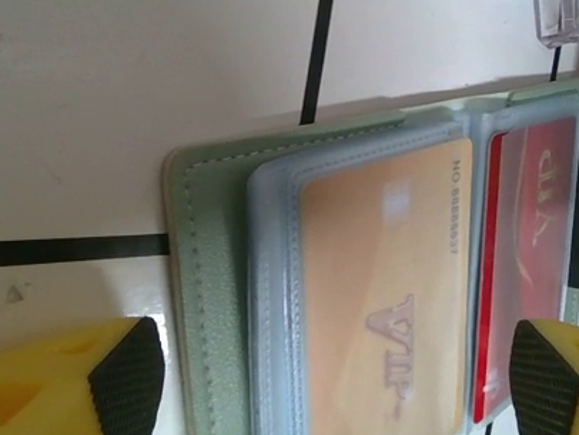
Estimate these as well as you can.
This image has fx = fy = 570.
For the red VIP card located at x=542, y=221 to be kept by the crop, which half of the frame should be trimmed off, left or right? Left.
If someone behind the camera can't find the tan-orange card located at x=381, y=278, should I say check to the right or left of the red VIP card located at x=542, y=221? Left.
